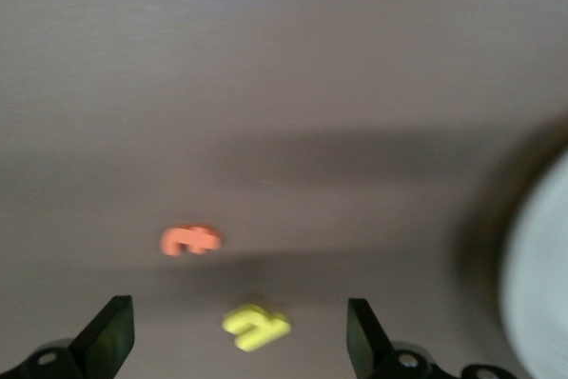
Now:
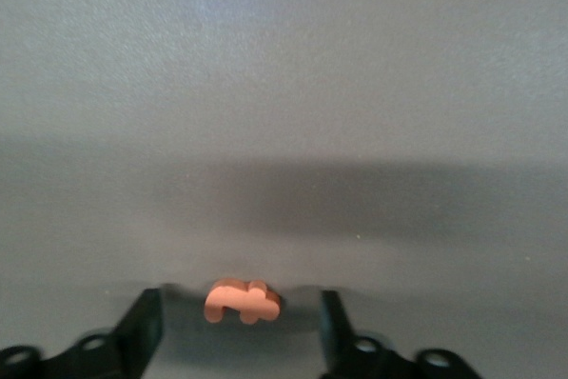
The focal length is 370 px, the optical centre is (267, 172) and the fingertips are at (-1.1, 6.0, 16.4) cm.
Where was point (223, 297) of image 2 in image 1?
[176, 237]
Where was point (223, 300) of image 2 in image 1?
[176, 239]
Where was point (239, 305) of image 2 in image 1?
[190, 241]
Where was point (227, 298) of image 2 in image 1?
[180, 237]
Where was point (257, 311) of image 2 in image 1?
[204, 244]
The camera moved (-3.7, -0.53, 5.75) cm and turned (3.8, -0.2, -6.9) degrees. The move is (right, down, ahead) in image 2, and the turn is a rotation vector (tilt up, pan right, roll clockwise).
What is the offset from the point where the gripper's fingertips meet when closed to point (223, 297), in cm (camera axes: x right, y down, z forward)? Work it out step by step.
In image 1: (176, 237)
Lens distortion: small
Corrected for the turn = (176, 237) rotated by (-3.8, 0.2, 6.9) degrees = (167, 251)
Shift in x = 167 - 223 = -56 px
Pixels from centre = 167 - 267 = -100 px
Depth = (focal length * move right - pixels from centre * move ahead) / shift = (370 * (-3.7) - (-100) * 5.75) / (-56) = (-1369 - (-575)) / (-56) = -794 / (-56) = 14.2 cm
Right of the camera = (x - centre x) * depth / focal length = (223 - 267) * 14.2 / 370 = -1.7 cm
Down from the camera = (y - centre y) * depth / focal length = (297 - 172) * 14.2 / 370 = 4.8 cm
From the fingertips = (right, down, depth) - fingertips = (-1.7, 4.8, 14.2) - (-1.1, 6.0, 16.4) = (-0.6, -1.2, -2.2) cm
Between the fingers? maybe
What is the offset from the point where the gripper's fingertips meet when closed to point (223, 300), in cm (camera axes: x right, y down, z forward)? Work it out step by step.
In image 1: (176, 239)
Lens distortion: small
Corrected for the turn = (176, 239) rotated by (-3.8, 0.2, 6.9) degrees = (167, 253)
Shift in x = 167 - 223 = -56 px
Pixels from centre = 167 - 267 = -100 px
Depth = (focal length * move right - pixels from centre * move ahead) / shift = (370 * (-3.7) - (-100) * 5.75) / (-56) = (-1369 - (-575)) / (-56) = -794 / (-56) = 14.2 cm
Right of the camera = (x - centre x) * depth / focal length = (223 - 267) * 14.2 / 370 = -1.7 cm
Down from the camera = (y - centre y) * depth / focal length = (300 - 172) * 14.2 / 370 = 4.9 cm
From the fingertips = (right, down, depth) - fingertips = (-1.7, 4.9, 14.2) - (-1.1, 6.0, 16.4) = (-0.6, -1.1, -2.2) cm
Between the fingers? maybe
